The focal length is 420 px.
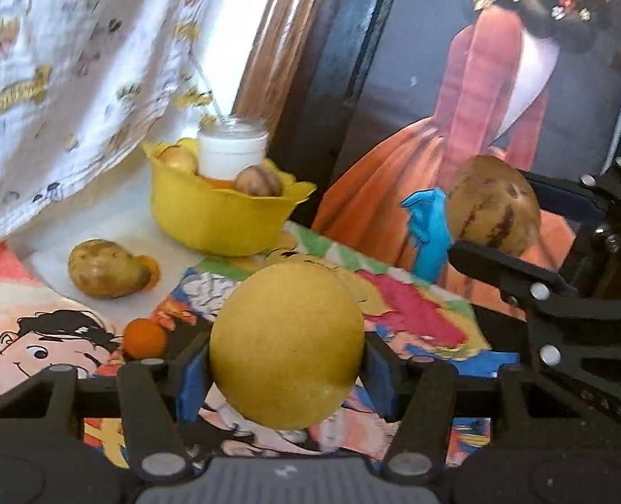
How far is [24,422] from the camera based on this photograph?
62 mm

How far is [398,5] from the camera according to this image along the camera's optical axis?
0.73 meters

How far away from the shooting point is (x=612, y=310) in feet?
0.40

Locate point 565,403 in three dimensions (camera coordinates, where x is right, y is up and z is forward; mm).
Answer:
(57, -34, 76)

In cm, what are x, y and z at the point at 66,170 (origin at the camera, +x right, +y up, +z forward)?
(-22.1, 7.4, 33.1)

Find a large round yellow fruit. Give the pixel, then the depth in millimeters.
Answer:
(286,346), 118 millimeters

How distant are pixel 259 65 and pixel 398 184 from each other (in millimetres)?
397

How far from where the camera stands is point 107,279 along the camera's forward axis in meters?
0.32

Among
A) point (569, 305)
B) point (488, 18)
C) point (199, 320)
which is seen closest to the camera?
point (569, 305)

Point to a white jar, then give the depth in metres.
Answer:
(233,148), 0.448 metres

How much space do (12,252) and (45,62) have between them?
176mm

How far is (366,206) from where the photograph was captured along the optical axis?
2.861ft

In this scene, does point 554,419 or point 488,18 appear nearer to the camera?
point 554,419

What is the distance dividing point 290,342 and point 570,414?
7.7 centimetres

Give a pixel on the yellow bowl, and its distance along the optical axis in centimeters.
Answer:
[221, 213], 44.3 centimeters

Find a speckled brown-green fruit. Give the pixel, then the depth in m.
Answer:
(105, 269), 0.317 m

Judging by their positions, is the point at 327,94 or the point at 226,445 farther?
the point at 327,94

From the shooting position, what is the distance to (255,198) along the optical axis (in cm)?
43.2

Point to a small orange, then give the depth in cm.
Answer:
(145, 338), 28.6 cm

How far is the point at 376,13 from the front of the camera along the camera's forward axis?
737 millimetres

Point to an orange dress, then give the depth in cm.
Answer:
(392, 178), 84.7 cm

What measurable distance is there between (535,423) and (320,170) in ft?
2.66

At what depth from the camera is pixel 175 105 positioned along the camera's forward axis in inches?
19.29
